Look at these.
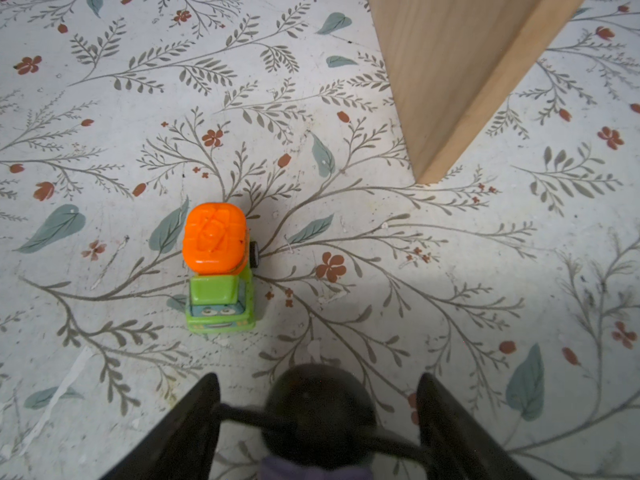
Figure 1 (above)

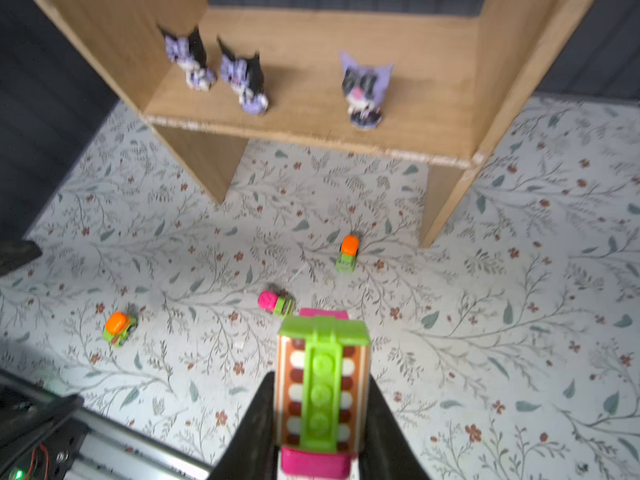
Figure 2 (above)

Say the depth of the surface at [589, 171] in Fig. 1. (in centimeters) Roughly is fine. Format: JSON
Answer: {"result_cm": 17}
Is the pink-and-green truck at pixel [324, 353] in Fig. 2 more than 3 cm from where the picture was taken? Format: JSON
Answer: {"result": true}
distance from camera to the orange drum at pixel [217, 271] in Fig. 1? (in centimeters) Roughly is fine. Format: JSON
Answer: {"result_cm": 11}
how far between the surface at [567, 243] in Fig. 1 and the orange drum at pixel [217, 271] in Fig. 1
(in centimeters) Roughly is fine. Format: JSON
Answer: {"result_cm": 19}
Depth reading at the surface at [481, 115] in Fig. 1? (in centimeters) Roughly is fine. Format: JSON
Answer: {"result_cm": 11}
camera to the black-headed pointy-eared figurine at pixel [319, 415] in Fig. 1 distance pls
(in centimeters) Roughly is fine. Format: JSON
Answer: {"result_cm": 8}
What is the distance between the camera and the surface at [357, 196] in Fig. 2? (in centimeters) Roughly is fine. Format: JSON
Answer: {"result_cm": 49}
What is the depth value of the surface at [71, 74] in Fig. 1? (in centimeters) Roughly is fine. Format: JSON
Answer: {"result_cm": 18}
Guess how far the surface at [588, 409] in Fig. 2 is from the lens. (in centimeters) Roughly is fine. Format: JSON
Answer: {"result_cm": 34}
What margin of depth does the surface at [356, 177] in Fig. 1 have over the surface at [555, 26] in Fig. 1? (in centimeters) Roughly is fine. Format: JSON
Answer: {"result_cm": 8}
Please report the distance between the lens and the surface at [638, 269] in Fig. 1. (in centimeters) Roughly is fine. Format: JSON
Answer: {"result_cm": 15}
